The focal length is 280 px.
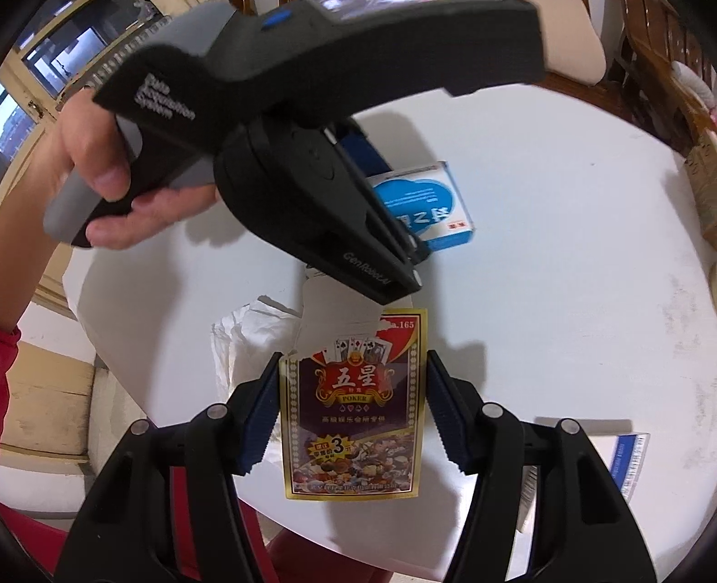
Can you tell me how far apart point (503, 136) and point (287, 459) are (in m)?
0.276

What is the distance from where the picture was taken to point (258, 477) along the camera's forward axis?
152 mm

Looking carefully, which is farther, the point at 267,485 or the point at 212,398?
the point at 212,398

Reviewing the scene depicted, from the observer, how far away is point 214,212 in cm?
24.1

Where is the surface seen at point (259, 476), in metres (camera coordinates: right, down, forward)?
(-0.067, 0.126, 0.152)

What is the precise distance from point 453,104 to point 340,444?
293mm

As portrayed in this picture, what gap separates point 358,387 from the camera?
101 mm

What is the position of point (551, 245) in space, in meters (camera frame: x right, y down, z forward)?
(0.132, -0.031, 0.157)

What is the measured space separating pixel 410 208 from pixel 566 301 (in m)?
0.117

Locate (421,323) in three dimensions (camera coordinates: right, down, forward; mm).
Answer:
(24, 12, 107)

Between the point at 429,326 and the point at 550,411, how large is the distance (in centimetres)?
9.4

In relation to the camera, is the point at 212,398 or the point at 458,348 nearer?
the point at 458,348

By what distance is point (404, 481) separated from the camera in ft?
0.306

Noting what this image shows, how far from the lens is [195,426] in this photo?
6.3 centimetres

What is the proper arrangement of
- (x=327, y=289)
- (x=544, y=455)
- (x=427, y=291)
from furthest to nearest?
(x=427, y=291) > (x=327, y=289) > (x=544, y=455)

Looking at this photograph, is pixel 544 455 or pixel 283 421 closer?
pixel 544 455

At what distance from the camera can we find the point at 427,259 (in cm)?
17.4

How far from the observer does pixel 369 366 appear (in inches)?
4.03

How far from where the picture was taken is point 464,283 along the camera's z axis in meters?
0.164

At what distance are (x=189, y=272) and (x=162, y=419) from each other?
13.7 cm

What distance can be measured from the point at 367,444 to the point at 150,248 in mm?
308

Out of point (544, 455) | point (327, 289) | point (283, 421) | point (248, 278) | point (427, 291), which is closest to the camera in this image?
point (544, 455)

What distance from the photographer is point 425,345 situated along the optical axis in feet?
0.346
